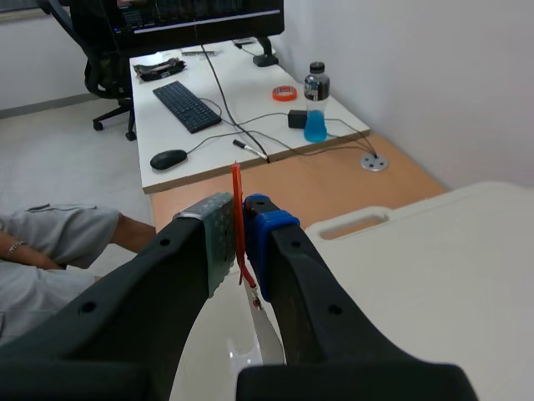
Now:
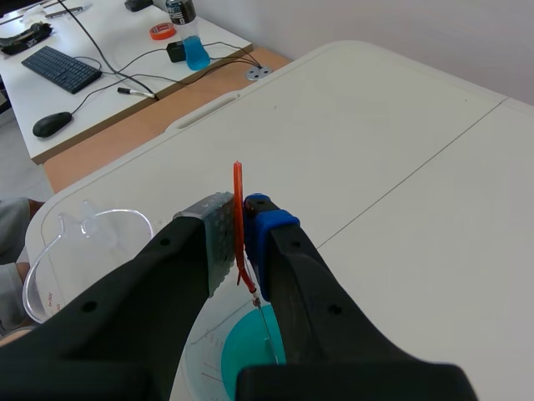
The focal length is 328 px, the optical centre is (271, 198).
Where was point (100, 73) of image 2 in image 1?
[220, 119]
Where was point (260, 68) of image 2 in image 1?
[376, 158]
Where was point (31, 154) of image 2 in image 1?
[143, 184]
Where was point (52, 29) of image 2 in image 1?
[185, 66]
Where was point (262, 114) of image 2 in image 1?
[411, 246]
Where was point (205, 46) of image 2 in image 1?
[325, 121]
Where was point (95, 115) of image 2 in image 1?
[208, 161]
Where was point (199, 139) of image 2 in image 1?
[343, 256]
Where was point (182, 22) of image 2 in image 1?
[314, 99]
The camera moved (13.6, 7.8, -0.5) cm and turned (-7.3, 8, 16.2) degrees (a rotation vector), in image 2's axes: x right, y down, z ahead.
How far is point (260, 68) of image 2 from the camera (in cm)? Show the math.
Same point in image 1: (376, 158)
Lens distortion: small
With the camera's turn undone = (376, 158) rotated by (7.3, -8, -16.2) degrees = (309, 96)
Shift in x = 309 - 260 = 49 px
Pixels from centre = 309 - 271 = 38 px
Depth = (focal length · move right - pixels from centre · move ahead) / shift = (328 · 13.6 - 38 · (-0.5)) / 49 = (4460.8 - (-19)) / 49 = 4479.8 / 49 = 91.4 cm
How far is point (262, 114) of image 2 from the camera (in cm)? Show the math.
Same point in image 1: (411, 246)
Lens distortion: small
With the camera's turn undone = (411, 246) rotated by (7.3, -8, -16.2) degrees = (361, 171)
Shift in x = 361 - 262 = 99 px
Pixels from centre = 361 - 271 = 90 px
Depth = (focal length · move right - pixels from centre · move ahead) / shift = (328 · 13.6 - 90 · (-0.5)) / 99 = (4460.8 - (-45)) / 99 = 4505.8 / 99 = 45.5 cm
